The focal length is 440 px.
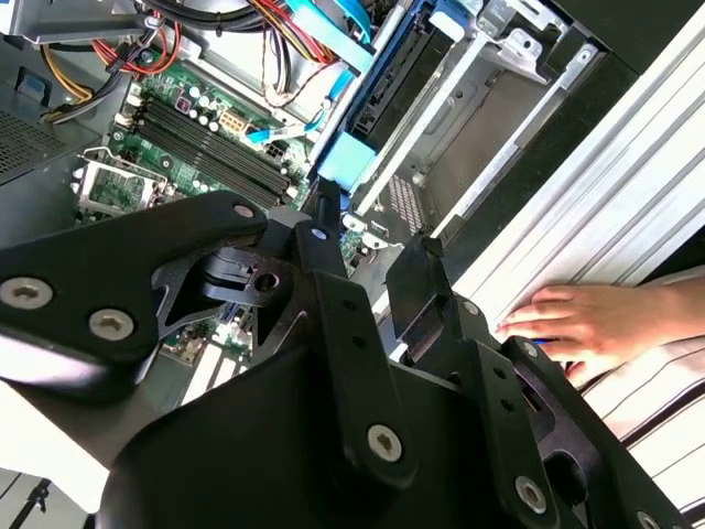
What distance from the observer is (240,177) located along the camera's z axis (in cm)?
37.8

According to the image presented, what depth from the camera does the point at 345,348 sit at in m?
0.077

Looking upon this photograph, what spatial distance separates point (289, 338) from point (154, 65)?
0.307m

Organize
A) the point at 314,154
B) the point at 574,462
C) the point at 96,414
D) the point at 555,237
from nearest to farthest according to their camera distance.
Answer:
the point at 96,414 → the point at 574,462 → the point at 314,154 → the point at 555,237

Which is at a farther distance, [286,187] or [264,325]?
[286,187]

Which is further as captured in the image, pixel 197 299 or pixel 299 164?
pixel 299 164

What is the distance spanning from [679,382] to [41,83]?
76.8cm

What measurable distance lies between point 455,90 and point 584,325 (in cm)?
24.9

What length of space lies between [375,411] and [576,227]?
0.411 meters

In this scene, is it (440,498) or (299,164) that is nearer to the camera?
(440,498)

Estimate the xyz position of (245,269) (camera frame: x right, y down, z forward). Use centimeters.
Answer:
(-2.6, 0.2, 10.9)

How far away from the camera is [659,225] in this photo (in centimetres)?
41.0

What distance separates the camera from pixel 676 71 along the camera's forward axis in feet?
1.130

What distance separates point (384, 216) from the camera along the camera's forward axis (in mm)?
272

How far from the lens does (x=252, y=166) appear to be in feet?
1.224

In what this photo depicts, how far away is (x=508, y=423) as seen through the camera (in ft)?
0.262

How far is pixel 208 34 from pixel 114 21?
3.07 inches

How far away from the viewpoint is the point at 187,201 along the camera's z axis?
0.324ft

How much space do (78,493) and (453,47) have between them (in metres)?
0.220

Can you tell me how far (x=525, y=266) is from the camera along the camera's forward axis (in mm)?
439

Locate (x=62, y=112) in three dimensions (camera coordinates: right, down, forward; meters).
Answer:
(-0.230, -0.119, 0.344)

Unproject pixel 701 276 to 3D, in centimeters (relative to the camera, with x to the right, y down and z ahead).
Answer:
(37.1, 1.5, 45.6)

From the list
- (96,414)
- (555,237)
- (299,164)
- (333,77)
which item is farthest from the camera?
(555,237)
